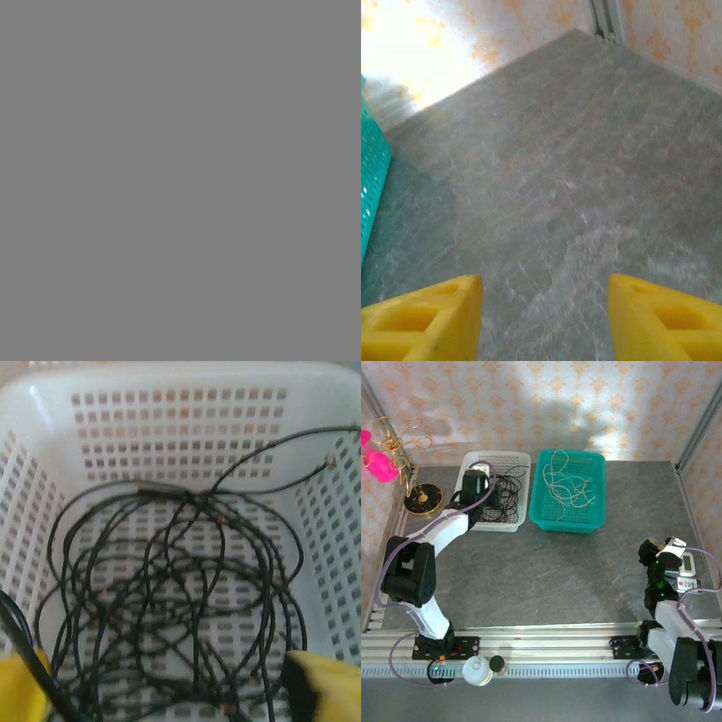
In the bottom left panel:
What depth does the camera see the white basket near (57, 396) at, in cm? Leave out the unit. 25.5
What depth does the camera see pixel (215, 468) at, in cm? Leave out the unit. 30.5
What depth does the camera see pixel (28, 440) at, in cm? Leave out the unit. 25.0
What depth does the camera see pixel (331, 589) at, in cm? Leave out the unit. 24.1
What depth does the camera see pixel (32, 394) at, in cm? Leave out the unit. 24.5
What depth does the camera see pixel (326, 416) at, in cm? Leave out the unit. 25.8
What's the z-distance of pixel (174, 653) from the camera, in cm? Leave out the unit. 23.6
